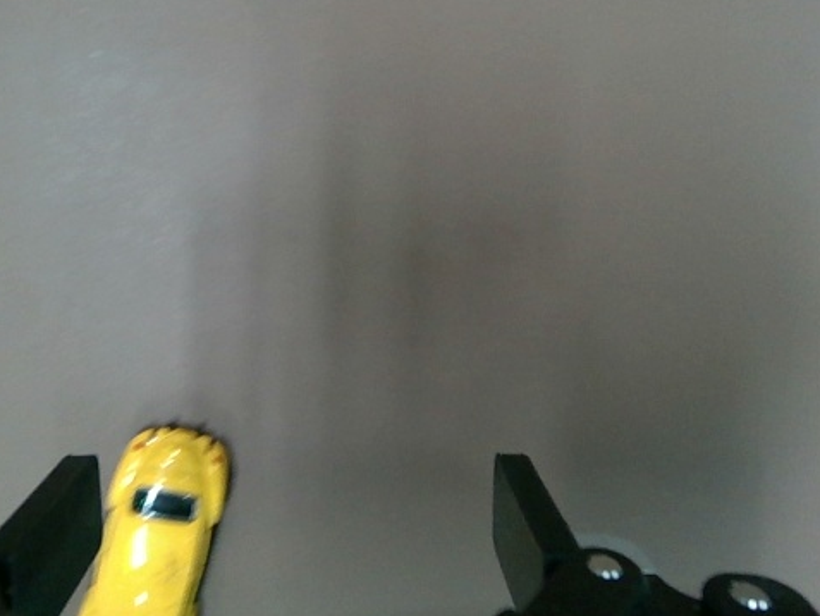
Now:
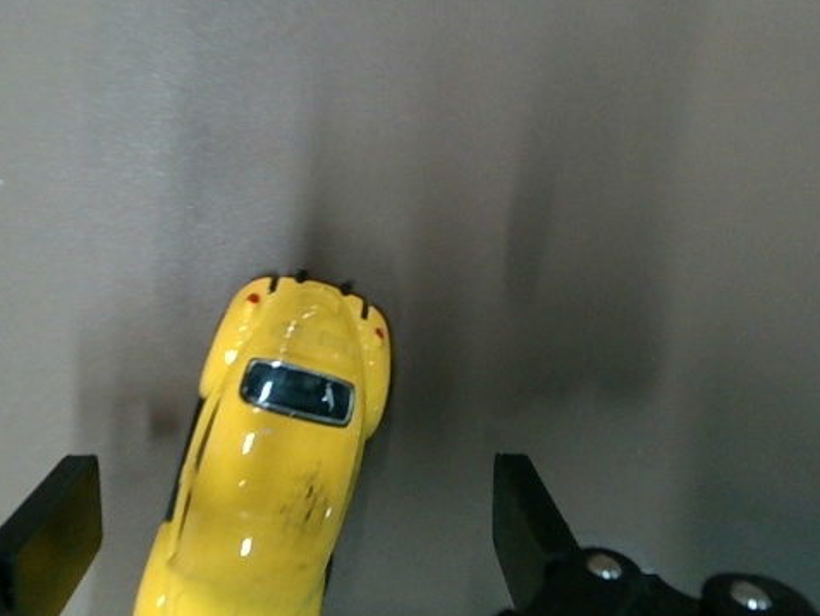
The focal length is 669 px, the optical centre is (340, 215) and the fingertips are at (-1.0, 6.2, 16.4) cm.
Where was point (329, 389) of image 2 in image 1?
[183, 496]
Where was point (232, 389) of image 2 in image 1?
[126, 506]
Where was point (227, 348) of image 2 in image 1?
[124, 477]
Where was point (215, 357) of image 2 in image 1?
[116, 482]
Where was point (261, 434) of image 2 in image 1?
[142, 532]
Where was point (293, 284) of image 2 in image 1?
[165, 433]
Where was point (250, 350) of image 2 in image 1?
[136, 480]
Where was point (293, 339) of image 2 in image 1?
[162, 472]
